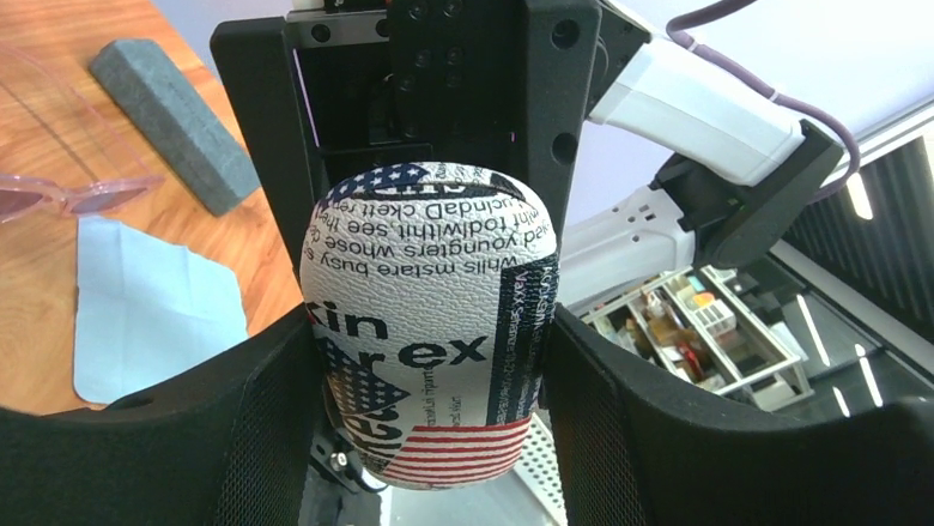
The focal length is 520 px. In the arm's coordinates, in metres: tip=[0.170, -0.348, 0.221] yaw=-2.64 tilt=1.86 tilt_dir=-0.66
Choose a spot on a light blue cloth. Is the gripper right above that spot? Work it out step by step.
Light blue cloth: at (159, 298)
Going straight down, the gripper lands: below the image
Gap right in the image ≈ -0.036 m
Gap up in the image ≈ 0.183 m
Image right, in the arm's axes = (cos(yaw), sin(yaw)) = (cos(-2.64), sin(-2.64)) = (-0.877, -0.481)
Image up, in the arm's axes = (-sin(yaw), cos(yaw)) = (0.481, -0.877)
Move = gap right * image right + gap up * image up = -0.036 * (-0.877, -0.481) + 0.183 * (0.481, -0.877) = (0.120, -0.143) m
Target = tip + move = (0.170, -0.348) + (0.120, -0.143) = (0.290, -0.491) m
Distance to move = sqrt(0.120^2 + (-0.143)^2) = 0.187 m
Lined up (within 0.02 m)? 0.187 >= 0.02, so no
